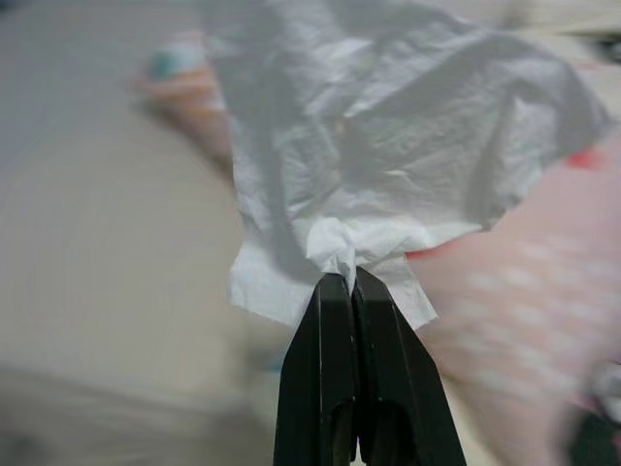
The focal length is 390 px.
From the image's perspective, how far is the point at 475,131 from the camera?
0.111 m

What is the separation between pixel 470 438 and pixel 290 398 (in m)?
0.319

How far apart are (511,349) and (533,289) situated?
0.152 ft

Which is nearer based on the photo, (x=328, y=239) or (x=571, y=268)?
(x=328, y=239)

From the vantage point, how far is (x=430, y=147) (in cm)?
11.5

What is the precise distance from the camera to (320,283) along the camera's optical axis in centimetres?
9.8

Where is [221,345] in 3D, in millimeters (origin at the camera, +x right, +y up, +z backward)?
(-92, -120, -401)

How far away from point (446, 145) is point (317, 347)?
71 mm

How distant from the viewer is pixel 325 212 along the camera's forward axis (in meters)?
0.119

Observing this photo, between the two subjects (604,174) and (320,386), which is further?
(604,174)

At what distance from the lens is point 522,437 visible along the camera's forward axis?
0.292m

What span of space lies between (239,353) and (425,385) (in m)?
0.353

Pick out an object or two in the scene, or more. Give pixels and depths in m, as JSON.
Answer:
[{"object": "crumpled white tissue", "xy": [389, 127], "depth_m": 0.114}]

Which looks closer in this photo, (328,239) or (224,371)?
(328,239)

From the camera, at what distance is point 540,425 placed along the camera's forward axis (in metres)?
0.290

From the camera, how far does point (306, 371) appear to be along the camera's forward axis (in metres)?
0.073

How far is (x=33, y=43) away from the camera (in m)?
0.838

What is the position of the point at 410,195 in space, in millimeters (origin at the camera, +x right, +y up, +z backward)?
(30, 10, -119)
